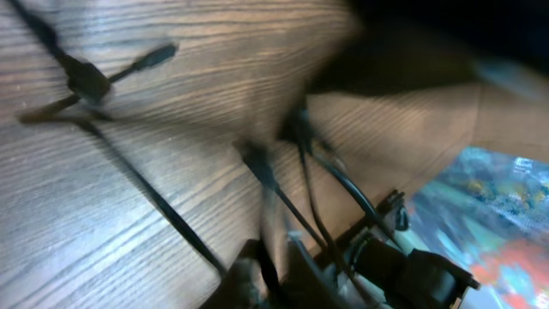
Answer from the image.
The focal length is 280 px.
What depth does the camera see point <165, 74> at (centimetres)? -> 21.3 cm
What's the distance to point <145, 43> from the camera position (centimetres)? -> 19.8 cm
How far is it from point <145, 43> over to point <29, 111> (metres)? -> 0.084 m
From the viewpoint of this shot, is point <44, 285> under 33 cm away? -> Yes
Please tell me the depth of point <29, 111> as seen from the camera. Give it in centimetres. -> 16.9 cm
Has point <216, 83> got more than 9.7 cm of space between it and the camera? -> Yes
